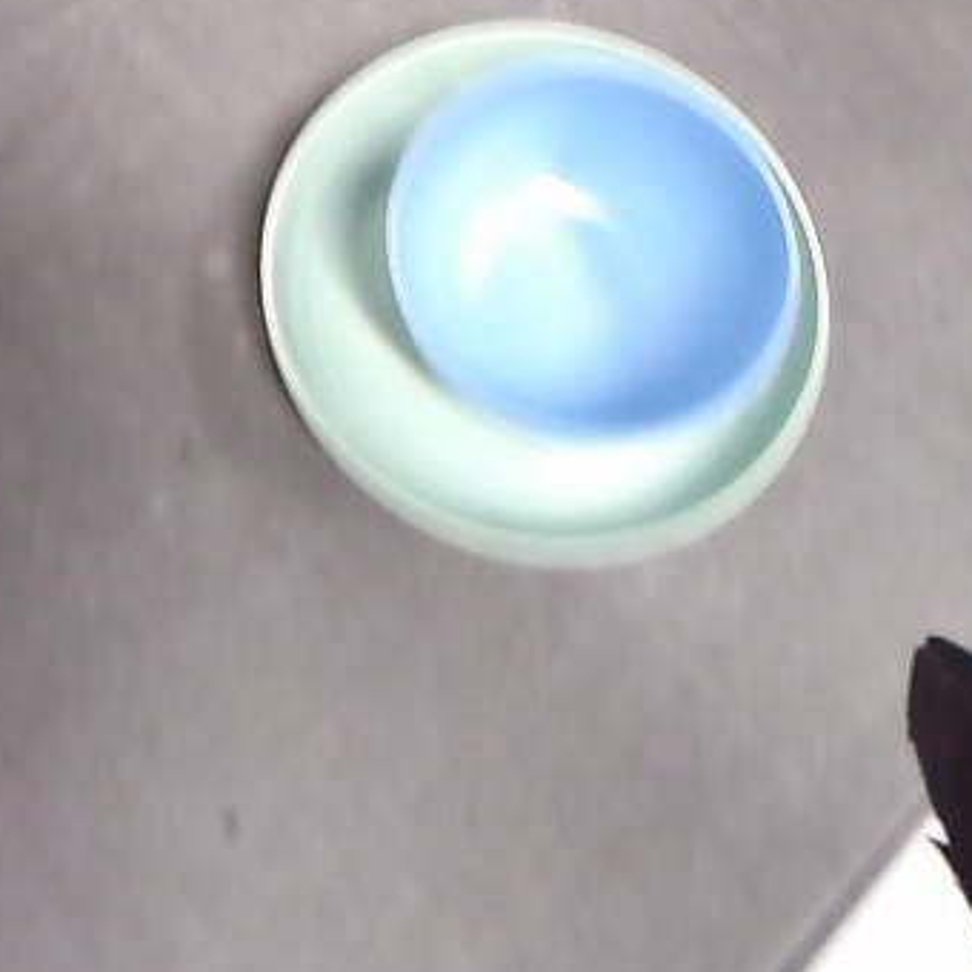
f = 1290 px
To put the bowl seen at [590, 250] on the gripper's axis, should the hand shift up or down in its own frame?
Down
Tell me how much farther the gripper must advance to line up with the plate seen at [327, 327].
31.8 centimetres
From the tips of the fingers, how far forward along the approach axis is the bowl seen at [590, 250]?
34.9 centimetres
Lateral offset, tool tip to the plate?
Left by 3.9 centimetres
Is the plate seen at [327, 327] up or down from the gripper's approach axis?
Down
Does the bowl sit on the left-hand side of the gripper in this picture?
No
